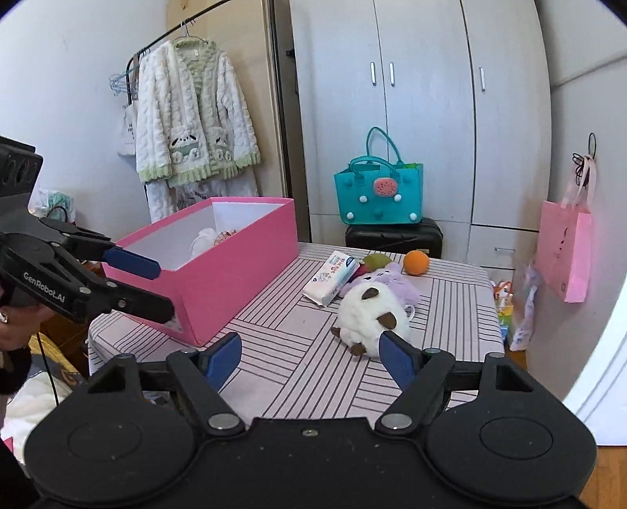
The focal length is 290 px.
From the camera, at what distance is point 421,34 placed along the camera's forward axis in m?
0.764

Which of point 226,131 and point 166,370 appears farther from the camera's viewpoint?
point 226,131

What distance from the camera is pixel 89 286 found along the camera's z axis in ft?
0.447

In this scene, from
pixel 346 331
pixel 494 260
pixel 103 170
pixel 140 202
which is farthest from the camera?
pixel 140 202

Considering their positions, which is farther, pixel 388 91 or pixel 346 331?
pixel 388 91

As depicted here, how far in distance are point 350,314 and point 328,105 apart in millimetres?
1019

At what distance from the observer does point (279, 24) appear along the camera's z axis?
1050mm

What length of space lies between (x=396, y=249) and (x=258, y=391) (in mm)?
811

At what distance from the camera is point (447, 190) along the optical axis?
103.0 cm

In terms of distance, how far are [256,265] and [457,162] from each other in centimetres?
93.5

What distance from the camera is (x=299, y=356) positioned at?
1.055 feet

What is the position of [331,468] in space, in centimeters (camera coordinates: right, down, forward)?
(0.4, 3.5, 4.3)

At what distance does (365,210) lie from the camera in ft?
3.315

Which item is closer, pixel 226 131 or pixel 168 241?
pixel 168 241

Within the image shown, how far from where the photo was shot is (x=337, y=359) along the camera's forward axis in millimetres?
313

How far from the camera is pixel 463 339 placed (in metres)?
0.318

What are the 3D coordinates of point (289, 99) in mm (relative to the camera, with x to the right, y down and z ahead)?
(-99, -866, 1282)

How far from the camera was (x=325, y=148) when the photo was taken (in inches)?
44.23

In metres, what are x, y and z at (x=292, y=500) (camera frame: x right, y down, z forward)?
(-0.003, 0.036, 0.036)

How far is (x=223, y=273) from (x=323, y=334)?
0.483 ft

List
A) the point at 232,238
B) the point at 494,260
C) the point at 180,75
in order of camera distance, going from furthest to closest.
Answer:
the point at 494,260
the point at 180,75
the point at 232,238

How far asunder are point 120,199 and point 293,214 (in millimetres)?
1366

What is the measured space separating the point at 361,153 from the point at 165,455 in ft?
3.885
